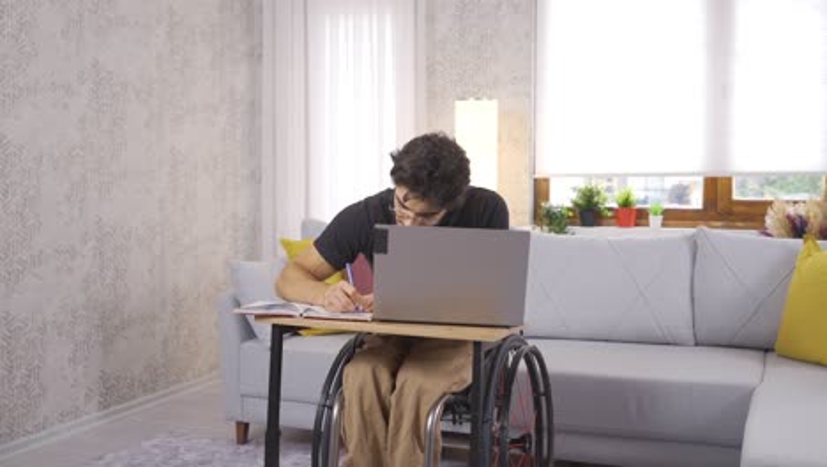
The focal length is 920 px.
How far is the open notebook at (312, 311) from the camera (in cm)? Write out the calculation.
Edge pixels: (238, 307), (371, 313)
Real size ≈ 32.3 cm
Size in the image = √((371 - 238)² + (313 - 307)²) = 133 px
Depth = focal length × real size / size in the image = 920 × 32.3 / 133 = 223.4 cm
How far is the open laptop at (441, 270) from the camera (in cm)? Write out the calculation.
Edge pixels: (373, 272), (528, 279)
Real size ≈ 35.2 cm
Size in the image = √((528 - 373)² + (279 - 272)²) = 155 px
Depth = focal length × real size / size in the image = 920 × 35.2 / 155 = 208.9 cm
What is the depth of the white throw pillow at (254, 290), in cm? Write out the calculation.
Edge pixels: (267, 261), (266, 346)
Real size ≈ 33.0 cm
Size in the image = √((267 - 266)² + (346 - 261)²) = 85 px
Depth = focal length × real size / size in the image = 920 × 33.0 / 85 = 357.2 cm
